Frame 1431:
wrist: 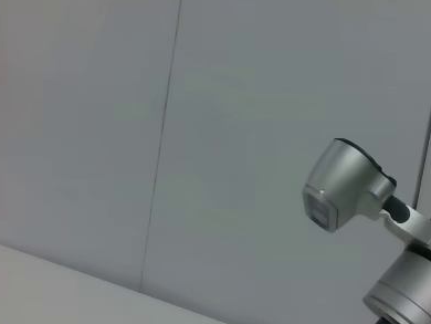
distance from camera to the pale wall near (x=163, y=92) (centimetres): 98.6
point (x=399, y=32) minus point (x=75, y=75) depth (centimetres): -21.3
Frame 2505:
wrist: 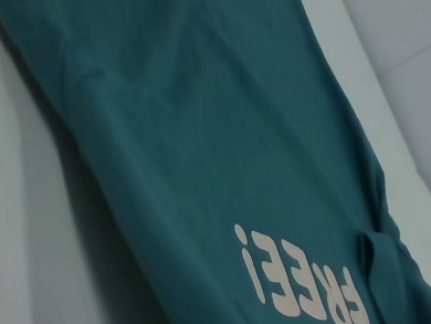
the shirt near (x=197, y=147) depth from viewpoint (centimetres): 39.2
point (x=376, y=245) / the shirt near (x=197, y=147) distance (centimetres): 21.7
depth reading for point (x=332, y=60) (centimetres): 85.4
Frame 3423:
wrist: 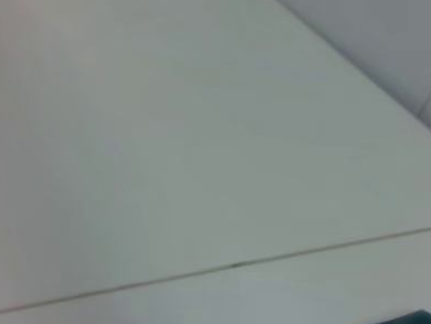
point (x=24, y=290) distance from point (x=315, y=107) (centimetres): 50.0
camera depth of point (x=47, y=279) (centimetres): 45.3
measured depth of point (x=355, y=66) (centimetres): 101.2
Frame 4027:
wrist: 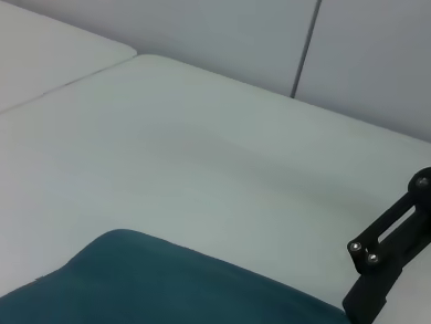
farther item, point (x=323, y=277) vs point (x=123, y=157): point (x=123, y=157)
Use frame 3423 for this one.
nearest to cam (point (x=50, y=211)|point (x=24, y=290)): point (x=24, y=290)
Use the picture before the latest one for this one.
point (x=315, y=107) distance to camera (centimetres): 84.4
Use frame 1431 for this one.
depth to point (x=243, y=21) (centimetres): 93.2
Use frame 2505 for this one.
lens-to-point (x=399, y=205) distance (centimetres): 77.5
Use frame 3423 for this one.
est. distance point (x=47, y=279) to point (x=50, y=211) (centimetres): 7.1
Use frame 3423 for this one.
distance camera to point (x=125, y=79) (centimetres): 71.9
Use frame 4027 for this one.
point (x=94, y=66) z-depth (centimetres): 72.2
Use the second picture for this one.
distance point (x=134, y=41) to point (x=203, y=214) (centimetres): 11.4
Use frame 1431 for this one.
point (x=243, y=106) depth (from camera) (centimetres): 92.8
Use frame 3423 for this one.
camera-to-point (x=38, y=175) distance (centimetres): 54.0
